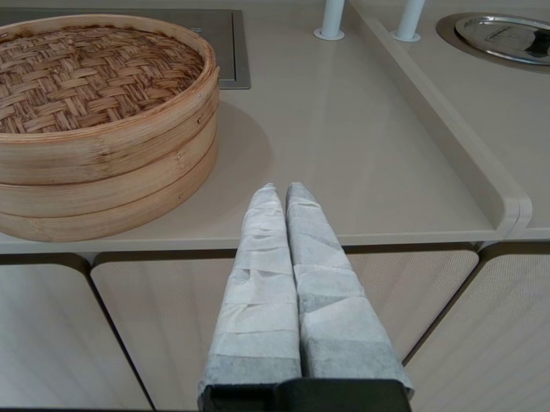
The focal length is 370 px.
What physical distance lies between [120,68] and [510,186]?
401 mm

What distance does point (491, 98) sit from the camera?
58.9cm

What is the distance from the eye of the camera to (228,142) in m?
0.452

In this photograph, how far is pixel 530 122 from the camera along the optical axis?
0.550m

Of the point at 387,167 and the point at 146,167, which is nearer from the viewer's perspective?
the point at 146,167

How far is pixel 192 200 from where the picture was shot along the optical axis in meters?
0.378

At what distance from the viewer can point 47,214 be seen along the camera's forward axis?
1.000ft

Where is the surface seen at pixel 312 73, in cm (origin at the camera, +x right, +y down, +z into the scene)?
(5.8, -20.7, 58.4)

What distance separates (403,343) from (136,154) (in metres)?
0.470

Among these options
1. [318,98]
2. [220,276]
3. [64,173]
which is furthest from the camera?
[318,98]

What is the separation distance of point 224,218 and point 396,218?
17.3 cm

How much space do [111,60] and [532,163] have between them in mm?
510

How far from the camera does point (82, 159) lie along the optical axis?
276 millimetres

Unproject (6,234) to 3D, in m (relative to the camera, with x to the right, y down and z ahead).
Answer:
(-0.251, 0.026, 0.328)

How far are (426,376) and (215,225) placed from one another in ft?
1.646

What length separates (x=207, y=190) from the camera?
15.37 inches

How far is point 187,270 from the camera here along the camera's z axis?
373mm

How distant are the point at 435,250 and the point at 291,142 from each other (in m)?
0.202

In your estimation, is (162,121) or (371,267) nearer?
(162,121)

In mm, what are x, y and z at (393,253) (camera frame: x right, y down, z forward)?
(124, 50, 398)

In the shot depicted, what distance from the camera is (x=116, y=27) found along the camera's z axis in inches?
16.56

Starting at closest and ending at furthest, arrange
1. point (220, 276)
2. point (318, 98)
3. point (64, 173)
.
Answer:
point (64, 173) < point (220, 276) < point (318, 98)

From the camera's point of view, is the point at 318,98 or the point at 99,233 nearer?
the point at 99,233
